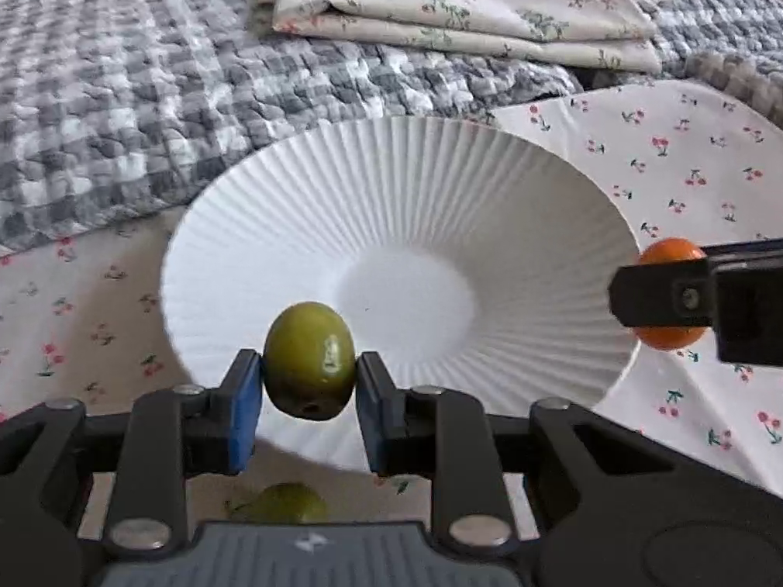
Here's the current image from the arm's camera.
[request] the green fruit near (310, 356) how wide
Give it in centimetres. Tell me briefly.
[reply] About 2.3cm.
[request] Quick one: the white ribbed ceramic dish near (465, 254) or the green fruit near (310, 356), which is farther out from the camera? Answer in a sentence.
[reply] The white ribbed ceramic dish sits farther back.
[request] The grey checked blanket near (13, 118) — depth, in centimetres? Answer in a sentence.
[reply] I'd estimate 33.7cm.
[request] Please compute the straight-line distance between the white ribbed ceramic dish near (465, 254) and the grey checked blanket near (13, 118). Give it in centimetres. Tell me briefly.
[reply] 28.9cm
